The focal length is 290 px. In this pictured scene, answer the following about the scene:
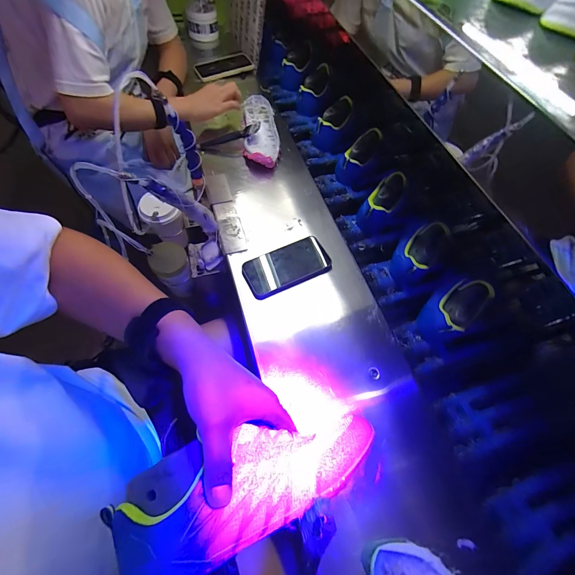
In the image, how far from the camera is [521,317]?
1.967 feet

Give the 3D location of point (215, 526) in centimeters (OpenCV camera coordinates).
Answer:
(-5.5, 18.2, 22.1)

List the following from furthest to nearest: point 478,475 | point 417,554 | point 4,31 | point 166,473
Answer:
point 4,31 → point 478,475 → point 417,554 → point 166,473

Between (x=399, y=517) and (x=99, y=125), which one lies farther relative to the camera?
(x=99, y=125)

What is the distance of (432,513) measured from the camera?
402 mm

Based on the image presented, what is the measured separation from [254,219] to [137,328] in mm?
381

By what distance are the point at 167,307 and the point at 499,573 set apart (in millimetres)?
546

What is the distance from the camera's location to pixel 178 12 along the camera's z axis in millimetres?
1048

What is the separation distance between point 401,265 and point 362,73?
2.110 ft

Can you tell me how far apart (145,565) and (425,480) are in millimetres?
386

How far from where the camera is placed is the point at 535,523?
42.5 cm

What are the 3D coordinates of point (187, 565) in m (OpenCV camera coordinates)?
(-0.072, 0.202, 0.210)

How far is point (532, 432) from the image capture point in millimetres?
490

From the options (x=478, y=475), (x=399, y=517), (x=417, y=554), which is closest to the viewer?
(x=417, y=554)

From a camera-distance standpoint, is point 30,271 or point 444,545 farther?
point 444,545

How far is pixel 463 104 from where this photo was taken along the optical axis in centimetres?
95.2

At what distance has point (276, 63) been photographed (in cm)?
100.3

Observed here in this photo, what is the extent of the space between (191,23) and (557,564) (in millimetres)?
1537

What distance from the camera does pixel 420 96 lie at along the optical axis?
2.743 ft

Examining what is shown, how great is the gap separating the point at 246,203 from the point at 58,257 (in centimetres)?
39.4

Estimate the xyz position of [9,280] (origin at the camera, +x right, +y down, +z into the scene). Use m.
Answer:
(-0.245, -0.006, 0.254)

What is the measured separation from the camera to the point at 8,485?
0.688 ft
